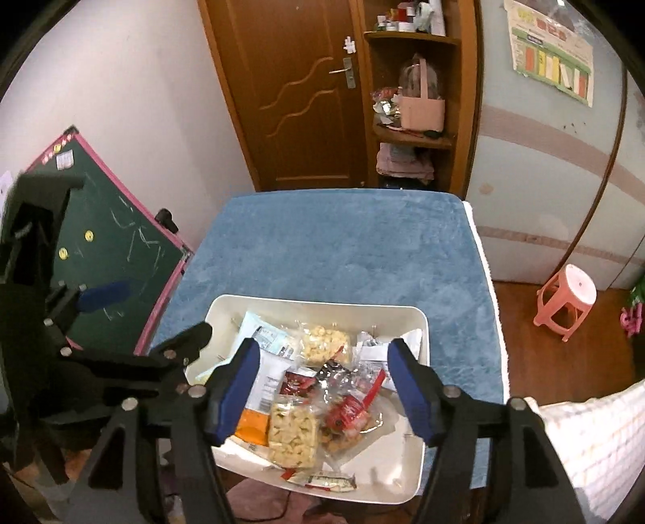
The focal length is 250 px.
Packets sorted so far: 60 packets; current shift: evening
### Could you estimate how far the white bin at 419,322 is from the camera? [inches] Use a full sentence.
Seen from the camera, the white bin at 419,322 lies at a depth of 12.0 inches.

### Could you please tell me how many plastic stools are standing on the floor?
One stool

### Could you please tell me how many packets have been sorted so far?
60 packets

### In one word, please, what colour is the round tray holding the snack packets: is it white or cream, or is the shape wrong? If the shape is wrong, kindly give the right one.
Rectangular

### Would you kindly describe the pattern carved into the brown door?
The door has panels with wavy, curved edges.

